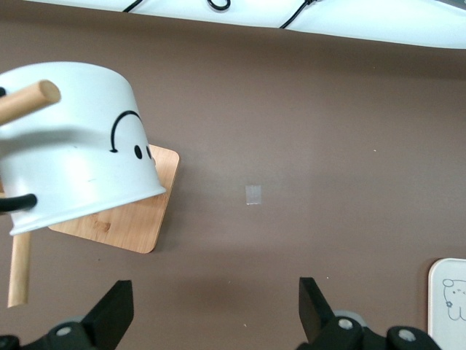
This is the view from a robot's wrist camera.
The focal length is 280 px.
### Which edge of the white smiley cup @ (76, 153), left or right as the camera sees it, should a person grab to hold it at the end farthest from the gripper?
left

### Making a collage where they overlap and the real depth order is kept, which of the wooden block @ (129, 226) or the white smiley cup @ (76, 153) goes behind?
the wooden block

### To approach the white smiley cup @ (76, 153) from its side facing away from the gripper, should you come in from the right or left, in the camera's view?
left

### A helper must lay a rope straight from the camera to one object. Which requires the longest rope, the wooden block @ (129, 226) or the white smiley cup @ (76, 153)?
the wooden block

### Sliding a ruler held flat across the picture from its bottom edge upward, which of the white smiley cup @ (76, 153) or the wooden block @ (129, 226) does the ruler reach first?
the wooden block

